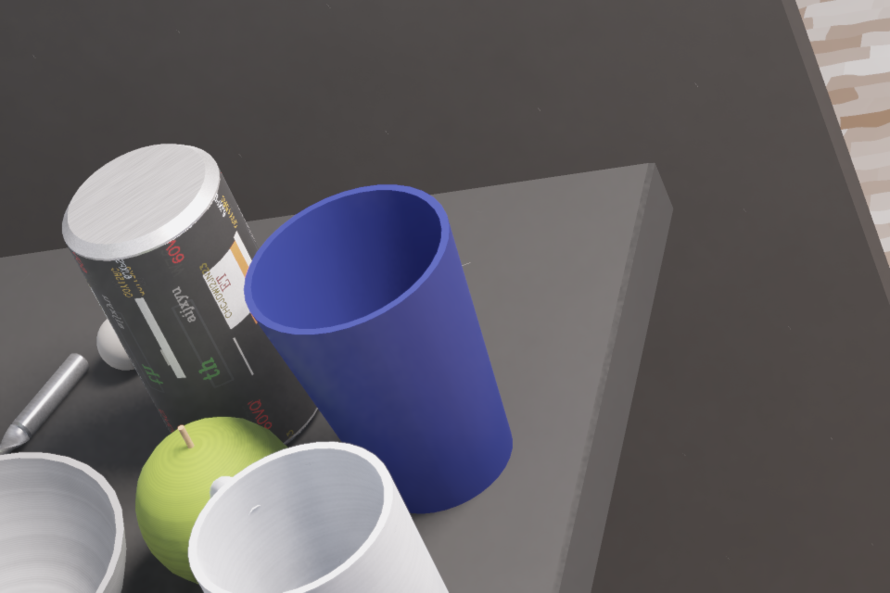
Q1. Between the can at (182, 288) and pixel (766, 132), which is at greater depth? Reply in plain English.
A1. I'd go with pixel (766, 132).

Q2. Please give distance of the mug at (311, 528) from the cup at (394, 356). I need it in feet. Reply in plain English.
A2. Somewhere around 0.2 feet.

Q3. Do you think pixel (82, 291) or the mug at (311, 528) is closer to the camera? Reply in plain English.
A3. the mug at (311, 528)

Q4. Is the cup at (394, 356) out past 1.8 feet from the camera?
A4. Yes

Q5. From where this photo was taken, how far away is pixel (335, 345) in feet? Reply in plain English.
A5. Close to 4.0 feet.

